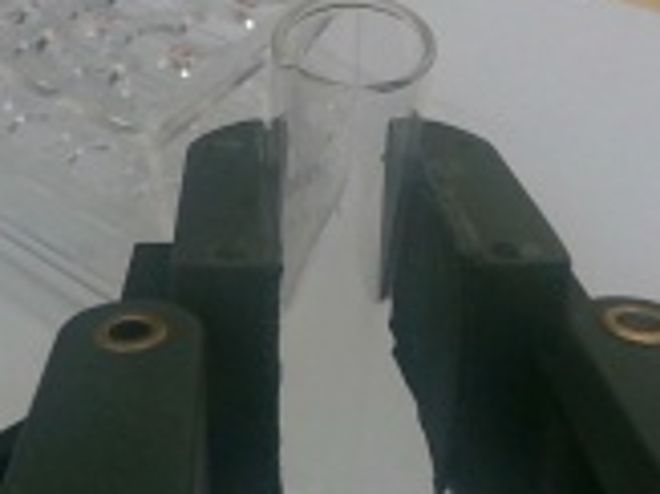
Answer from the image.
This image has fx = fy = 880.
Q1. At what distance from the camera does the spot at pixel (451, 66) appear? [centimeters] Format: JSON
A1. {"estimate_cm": 31.4}

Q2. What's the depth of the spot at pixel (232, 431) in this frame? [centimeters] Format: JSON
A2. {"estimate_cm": 7.8}

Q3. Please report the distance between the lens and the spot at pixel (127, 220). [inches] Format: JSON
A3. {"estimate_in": 8.8}

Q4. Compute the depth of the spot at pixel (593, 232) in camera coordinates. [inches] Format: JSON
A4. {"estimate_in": 10.3}

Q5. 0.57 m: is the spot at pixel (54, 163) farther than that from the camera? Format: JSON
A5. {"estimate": false}

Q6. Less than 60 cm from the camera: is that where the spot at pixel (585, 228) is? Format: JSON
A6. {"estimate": true}

